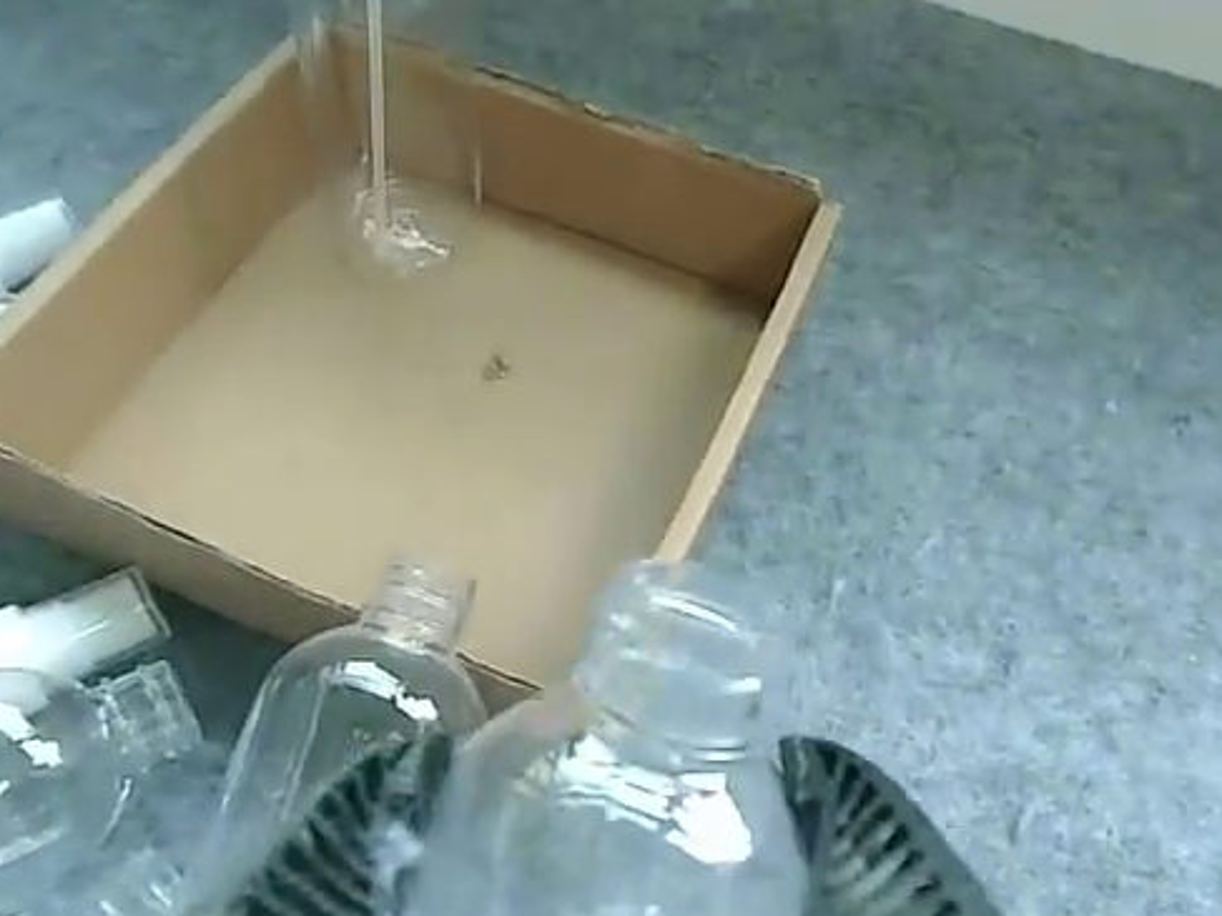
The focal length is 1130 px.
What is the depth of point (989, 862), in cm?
24.3
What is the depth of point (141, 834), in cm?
22.8
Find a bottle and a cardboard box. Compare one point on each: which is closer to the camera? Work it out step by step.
Bottle: pixel (382, 678), depth: about 19.4 cm
Cardboard box: pixel (219, 412), depth: about 28.2 cm
Comparison: 19.4 < 28.2
Closer: bottle
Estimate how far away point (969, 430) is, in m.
0.307
